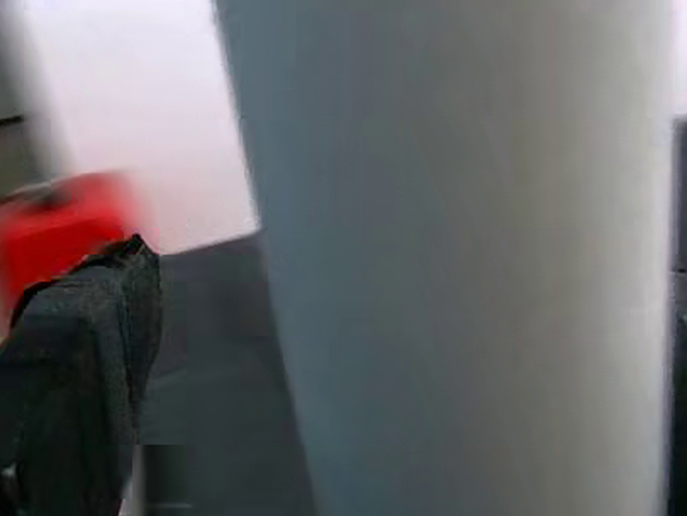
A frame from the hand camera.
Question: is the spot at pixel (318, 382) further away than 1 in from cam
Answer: Yes.

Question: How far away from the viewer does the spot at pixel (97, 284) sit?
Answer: Relative to the camera, the spot at pixel (97, 284) sits at a depth of 3.3 in.

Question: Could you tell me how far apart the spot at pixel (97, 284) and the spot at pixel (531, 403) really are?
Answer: Going straight from the spot at pixel (97, 284) to the spot at pixel (531, 403) covers 2.1 in.

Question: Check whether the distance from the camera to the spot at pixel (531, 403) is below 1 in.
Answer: No.

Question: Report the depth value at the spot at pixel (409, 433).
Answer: Looking through the camera, the spot at pixel (409, 433) is about 2.4 in away.

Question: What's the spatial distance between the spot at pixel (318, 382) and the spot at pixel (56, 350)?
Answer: From the spot at pixel (318, 382) to the spot at pixel (56, 350) it is 1.1 in.

